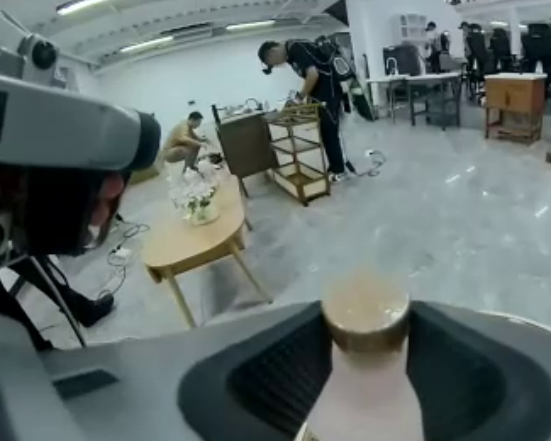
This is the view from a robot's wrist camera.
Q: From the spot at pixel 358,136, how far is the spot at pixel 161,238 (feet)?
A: Around 9.8 ft, point to point.
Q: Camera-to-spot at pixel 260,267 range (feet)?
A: 5.3 ft or so.
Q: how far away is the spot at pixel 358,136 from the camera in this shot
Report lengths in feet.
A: The depth is 11.2 ft.
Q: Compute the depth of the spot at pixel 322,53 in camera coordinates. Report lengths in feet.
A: 5.8 ft or so.
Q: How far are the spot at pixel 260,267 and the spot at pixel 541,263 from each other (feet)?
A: Just about 5.1 ft.
